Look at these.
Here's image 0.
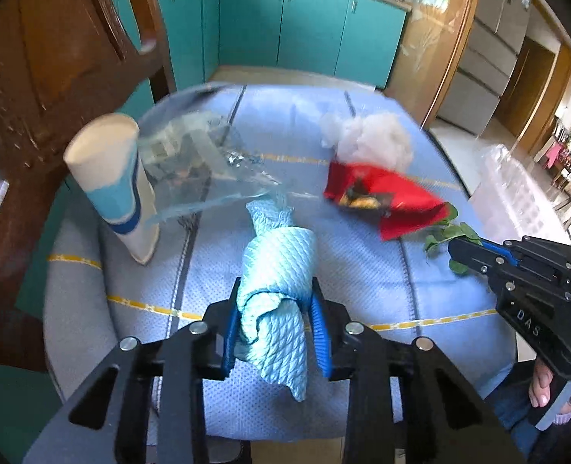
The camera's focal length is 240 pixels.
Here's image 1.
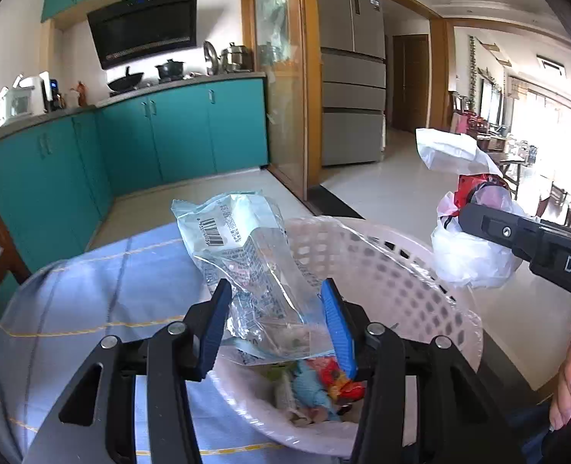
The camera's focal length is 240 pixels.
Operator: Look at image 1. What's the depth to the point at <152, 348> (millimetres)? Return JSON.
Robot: {"estimate_mm": 60}
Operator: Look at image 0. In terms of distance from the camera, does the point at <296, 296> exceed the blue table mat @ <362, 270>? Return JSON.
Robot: {"estimate": false}
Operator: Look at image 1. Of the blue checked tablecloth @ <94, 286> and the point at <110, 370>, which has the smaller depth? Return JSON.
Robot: {"estimate": "point at <110, 370>"}
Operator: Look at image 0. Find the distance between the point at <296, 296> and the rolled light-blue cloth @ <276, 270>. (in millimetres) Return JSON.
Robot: {"estimate_mm": 14}
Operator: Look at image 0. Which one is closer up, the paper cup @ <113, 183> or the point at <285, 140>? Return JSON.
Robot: {"estimate": "paper cup @ <113, 183>"}
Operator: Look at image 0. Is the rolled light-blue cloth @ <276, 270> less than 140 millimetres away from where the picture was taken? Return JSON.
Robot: {"estimate": true}
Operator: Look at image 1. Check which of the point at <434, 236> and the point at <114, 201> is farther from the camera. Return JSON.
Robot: {"estimate": "point at <114, 201>"}
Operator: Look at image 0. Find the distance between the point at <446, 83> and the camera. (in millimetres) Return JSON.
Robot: {"estimate_mm": 845}
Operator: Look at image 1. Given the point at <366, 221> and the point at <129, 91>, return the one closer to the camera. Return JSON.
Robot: {"estimate": "point at <366, 221>"}
